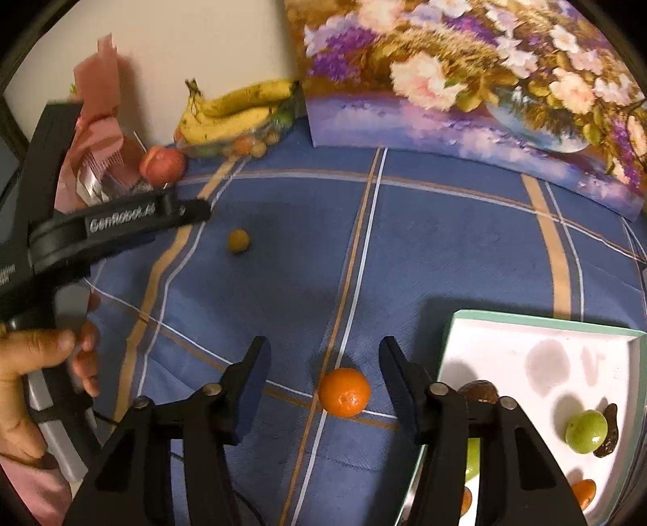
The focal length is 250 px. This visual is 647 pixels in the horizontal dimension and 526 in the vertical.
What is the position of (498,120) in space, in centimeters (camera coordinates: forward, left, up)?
(19.2, -20.8, 18.6)

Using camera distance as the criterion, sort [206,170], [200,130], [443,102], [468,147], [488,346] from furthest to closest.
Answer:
[206,170] → [200,130] → [468,147] → [443,102] → [488,346]

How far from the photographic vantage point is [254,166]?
1.038 feet

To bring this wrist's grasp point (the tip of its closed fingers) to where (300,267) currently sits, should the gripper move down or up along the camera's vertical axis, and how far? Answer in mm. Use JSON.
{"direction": "up", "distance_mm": 46}

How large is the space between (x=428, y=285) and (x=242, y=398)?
0.553ft

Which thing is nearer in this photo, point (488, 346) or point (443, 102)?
point (488, 346)

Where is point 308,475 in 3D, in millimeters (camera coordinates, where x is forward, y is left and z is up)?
(146, 11, -151)

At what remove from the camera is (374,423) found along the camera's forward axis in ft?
0.52

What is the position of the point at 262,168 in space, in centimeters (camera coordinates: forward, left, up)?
(31.0, 8.2, 15.1)

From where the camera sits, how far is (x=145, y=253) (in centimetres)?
29.1

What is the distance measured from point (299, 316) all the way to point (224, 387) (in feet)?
0.43

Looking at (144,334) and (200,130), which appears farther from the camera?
(200,130)

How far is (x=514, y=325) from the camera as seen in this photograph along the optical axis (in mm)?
149

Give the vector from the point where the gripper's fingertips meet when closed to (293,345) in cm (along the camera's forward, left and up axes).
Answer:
(6.6, 2.4, -1.8)

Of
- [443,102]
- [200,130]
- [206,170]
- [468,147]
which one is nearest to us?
[443,102]

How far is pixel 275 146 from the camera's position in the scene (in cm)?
33.3

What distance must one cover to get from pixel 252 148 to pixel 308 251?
0.20 m

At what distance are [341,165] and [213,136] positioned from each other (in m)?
0.19

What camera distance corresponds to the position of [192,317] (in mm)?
226

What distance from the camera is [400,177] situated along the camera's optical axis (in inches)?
9.91

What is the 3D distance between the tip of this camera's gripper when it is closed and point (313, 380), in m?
0.07

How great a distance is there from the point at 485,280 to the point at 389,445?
155mm

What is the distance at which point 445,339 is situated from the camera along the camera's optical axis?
15.5 cm

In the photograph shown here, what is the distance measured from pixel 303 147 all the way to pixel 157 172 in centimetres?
24.5

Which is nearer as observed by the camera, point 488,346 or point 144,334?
point 488,346

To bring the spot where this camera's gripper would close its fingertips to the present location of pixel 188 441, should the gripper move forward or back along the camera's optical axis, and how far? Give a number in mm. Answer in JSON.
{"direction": "back", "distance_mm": 79}

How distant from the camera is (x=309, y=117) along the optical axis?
277 millimetres
